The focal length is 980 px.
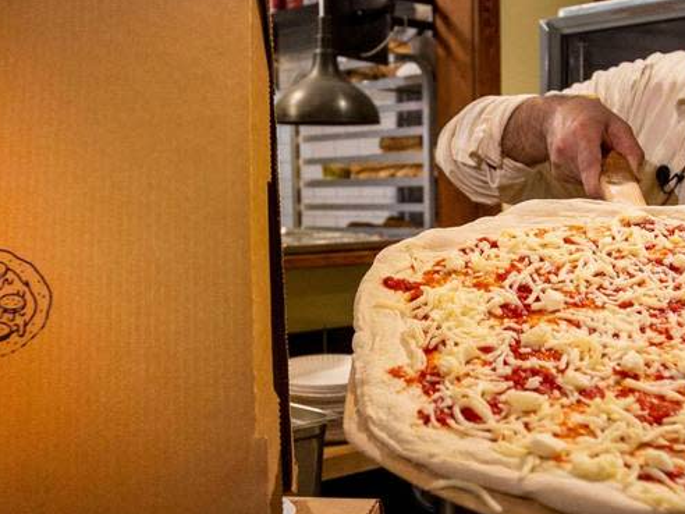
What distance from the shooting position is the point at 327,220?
5.78 m

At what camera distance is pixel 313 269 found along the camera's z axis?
9.22 feet

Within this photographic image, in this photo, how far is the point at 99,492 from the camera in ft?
2.35

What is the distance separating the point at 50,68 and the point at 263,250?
0.74 ft

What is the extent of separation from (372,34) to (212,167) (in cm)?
308

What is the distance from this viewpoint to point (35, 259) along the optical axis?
76 cm

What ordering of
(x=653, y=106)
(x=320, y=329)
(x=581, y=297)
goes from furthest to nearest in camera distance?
(x=320, y=329)
(x=653, y=106)
(x=581, y=297)

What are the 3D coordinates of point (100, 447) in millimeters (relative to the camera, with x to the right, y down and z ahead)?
(-179, 142, 722)

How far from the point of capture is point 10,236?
767mm

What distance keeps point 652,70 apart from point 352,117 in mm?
1356

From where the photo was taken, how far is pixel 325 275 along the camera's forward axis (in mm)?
2849

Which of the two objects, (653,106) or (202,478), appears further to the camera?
(653,106)

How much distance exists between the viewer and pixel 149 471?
2.36 feet

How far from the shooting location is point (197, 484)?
718mm

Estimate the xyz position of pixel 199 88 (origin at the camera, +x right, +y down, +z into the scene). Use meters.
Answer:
(-0.11, -0.13, 0.79)

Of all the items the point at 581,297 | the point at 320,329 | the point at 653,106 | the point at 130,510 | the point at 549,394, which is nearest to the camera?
the point at 130,510

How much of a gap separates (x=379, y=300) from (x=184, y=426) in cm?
46

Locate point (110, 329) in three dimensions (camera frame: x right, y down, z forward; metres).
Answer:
(-0.18, 0.06, 0.74)

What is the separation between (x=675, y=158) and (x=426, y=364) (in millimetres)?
1035

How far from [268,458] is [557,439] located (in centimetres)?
27

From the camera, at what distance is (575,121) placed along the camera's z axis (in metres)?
1.48

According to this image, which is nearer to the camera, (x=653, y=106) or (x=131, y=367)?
(x=131, y=367)

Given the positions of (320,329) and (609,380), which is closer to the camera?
(609,380)
